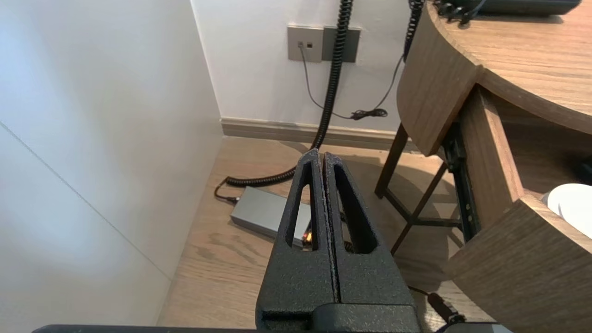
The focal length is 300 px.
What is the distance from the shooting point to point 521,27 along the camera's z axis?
0.36 meters

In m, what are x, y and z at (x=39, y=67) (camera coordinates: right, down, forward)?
(-0.302, -0.121, 0.347)

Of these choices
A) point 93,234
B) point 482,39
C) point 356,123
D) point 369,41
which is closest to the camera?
point 482,39

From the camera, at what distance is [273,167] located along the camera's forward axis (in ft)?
3.04

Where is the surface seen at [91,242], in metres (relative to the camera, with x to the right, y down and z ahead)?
(-0.315, 0.109, 0.455)

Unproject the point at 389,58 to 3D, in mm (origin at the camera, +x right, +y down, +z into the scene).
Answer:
(227, -277, 731)

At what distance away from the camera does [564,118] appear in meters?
0.28

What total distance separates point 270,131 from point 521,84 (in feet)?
2.43

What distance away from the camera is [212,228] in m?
0.80

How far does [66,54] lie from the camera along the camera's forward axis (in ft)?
1.25

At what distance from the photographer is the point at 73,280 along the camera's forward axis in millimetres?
428

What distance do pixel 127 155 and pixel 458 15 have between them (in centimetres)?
54.3

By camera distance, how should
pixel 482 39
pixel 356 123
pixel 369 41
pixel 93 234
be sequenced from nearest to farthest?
pixel 482 39 → pixel 93 234 → pixel 369 41 → pixel 356 123

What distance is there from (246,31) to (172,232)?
51.2 centimetres

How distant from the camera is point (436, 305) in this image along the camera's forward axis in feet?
2.27

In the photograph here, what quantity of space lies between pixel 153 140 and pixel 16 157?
26.3 cm

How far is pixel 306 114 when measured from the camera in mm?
902

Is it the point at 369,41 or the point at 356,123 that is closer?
the point at 369,41

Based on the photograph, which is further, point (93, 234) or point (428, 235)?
point (428, 235)

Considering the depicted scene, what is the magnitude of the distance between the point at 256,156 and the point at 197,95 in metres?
0.27

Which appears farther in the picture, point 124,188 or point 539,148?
point 124,188

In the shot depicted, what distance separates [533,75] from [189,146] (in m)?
0.68

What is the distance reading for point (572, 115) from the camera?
27.6cm
